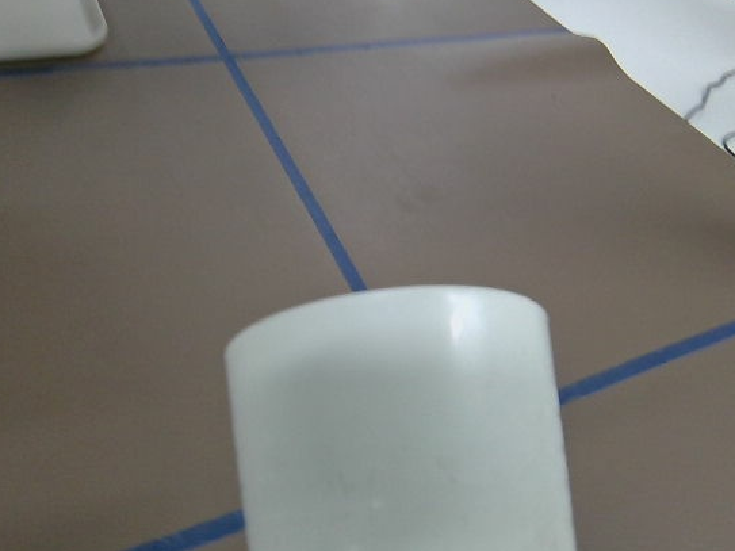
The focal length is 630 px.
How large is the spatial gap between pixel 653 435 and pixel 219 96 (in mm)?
395

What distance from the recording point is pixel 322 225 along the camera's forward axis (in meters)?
0.42

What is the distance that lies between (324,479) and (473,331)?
0.03 m

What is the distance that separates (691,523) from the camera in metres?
0.32

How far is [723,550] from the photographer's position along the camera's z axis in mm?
315

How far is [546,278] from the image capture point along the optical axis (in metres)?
0.42

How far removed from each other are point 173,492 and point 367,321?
0.738ft

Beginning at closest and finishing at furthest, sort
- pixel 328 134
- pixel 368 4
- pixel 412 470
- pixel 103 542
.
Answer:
pixel 412 470 < pixel 103 542 < pixel 328 134 < pixel 368 4

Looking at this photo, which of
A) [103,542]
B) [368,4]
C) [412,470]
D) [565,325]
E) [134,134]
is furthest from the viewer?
[368,4]

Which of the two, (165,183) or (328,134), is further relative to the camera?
(328,134)

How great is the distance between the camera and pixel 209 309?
35.9 centimetres

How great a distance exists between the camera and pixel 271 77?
53.7 cm

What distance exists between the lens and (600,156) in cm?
53.8

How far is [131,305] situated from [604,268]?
0.31m

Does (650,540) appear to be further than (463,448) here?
Yes

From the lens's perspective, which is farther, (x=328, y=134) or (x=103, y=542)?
(x=328, y=134)

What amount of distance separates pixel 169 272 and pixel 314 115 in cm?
20.3

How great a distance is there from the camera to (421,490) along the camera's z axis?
0.10 metres

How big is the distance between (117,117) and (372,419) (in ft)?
1.43

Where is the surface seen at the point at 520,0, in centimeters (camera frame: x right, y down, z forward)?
(18.3, -32.9, 74.5)

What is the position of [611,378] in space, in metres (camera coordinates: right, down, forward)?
(0.145, 0.061, 0.377)

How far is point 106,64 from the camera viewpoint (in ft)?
1.67

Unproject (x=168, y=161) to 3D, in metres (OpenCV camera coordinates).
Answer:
(-0.141, -0.081, 0.440)
